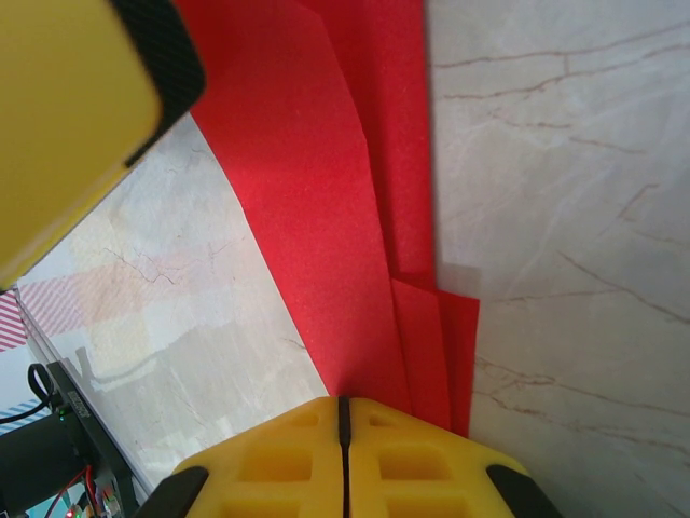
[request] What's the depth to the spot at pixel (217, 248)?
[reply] Roughly 122 mm.
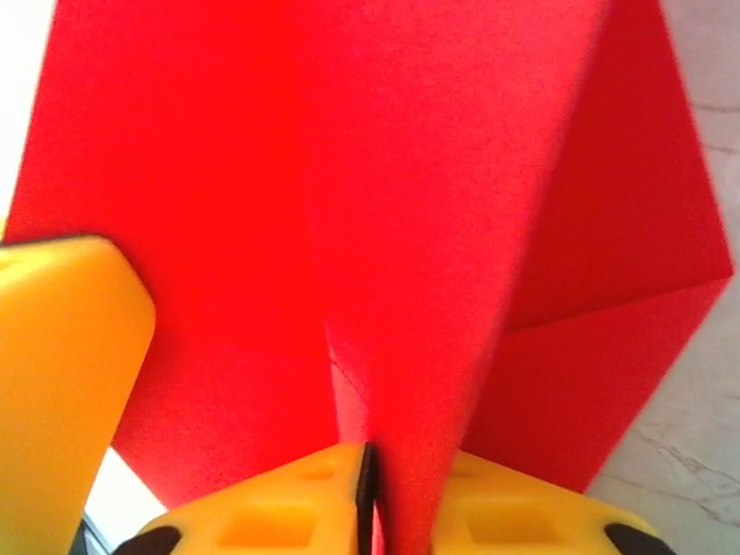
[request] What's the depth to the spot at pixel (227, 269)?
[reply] Roughly 82 mm.
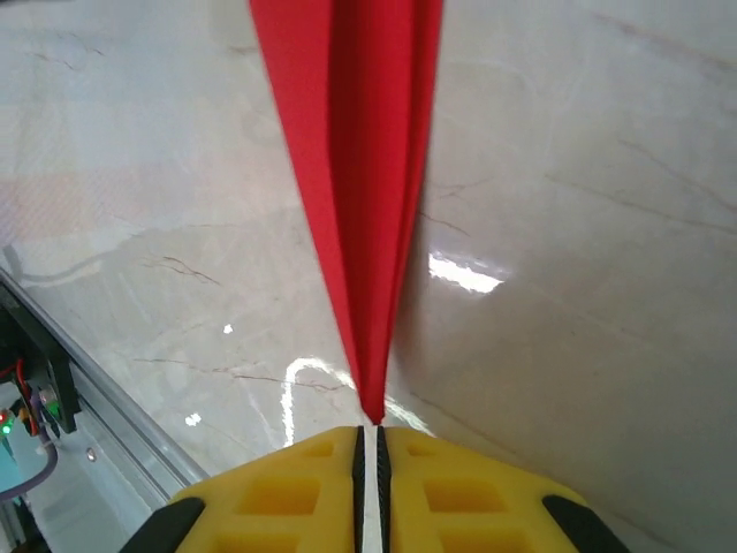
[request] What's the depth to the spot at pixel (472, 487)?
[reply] Roughly 69 mm.
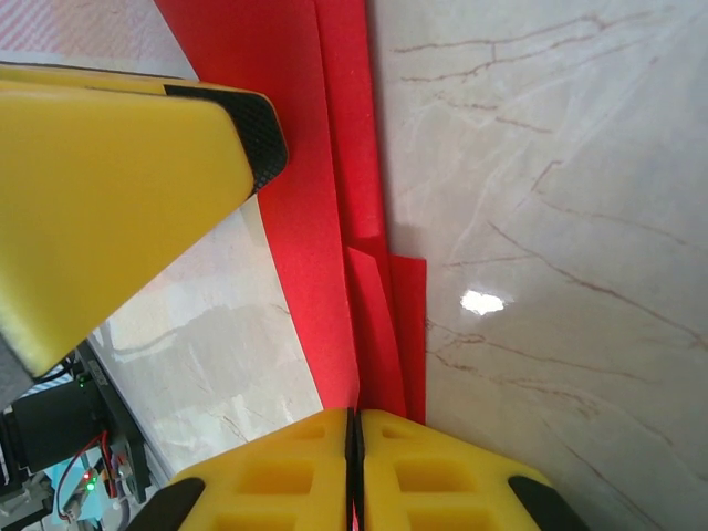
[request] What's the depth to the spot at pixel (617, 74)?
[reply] Roughly 47 mm.
